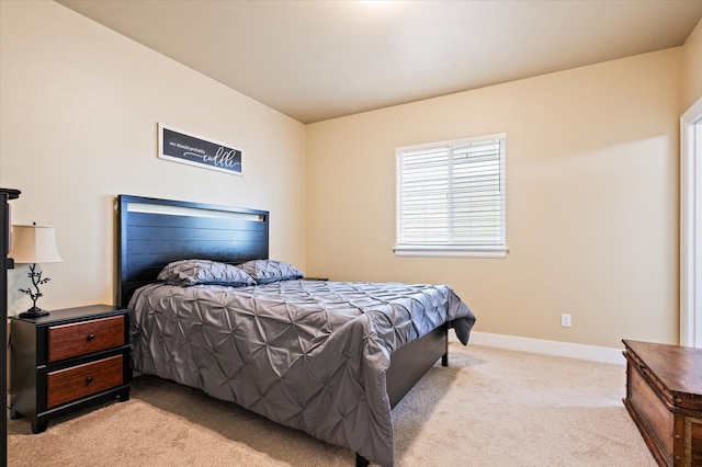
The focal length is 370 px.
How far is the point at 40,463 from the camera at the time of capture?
1796 mm

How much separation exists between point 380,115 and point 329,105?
0.62 m

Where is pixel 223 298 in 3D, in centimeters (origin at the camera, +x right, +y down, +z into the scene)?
(-82, 42, 238)

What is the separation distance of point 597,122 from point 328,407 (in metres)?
3.38

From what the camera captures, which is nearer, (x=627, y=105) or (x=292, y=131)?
(x=627, y=105)

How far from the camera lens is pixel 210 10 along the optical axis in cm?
259

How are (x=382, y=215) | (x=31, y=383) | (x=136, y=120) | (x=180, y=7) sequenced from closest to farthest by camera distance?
(x=31, y=383)
(x=180, y=7)
(x=136, y=120)
(x=382, y=215)

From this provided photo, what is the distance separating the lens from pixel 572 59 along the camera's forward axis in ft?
10.8

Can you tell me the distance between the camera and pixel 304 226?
16.5ft

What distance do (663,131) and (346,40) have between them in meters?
2.77

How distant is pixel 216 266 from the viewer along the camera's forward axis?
306 cm

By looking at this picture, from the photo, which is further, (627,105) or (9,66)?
(627,105)

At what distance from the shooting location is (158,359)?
2541 mm

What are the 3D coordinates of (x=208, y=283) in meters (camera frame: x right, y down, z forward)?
(-1.11, 0.39, 2.89)

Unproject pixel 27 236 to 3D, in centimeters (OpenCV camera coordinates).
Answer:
(-190, 2, 218)

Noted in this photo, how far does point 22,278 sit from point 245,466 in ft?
6.14

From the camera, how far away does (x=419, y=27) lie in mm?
2803

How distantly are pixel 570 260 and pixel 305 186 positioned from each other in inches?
127

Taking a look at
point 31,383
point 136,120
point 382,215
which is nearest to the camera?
point 31,383

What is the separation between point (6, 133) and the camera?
229 centimetres

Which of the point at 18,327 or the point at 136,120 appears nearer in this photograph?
the point at 18,327

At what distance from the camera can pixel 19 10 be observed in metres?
2.35

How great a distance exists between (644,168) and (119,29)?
14.5ft
